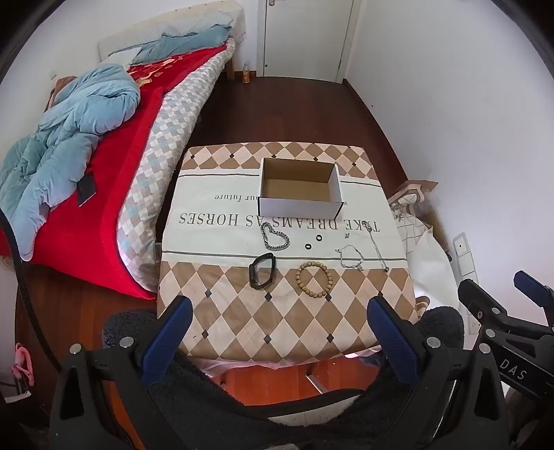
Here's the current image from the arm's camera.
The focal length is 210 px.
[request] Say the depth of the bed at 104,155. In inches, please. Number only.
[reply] 19.7
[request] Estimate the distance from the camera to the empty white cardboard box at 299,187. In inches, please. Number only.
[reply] 20.9
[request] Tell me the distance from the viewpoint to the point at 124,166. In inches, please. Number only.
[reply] 18.7
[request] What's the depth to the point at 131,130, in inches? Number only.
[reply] 21.8
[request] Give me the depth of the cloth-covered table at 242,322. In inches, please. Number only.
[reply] 14.8
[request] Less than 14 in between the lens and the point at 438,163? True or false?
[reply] false
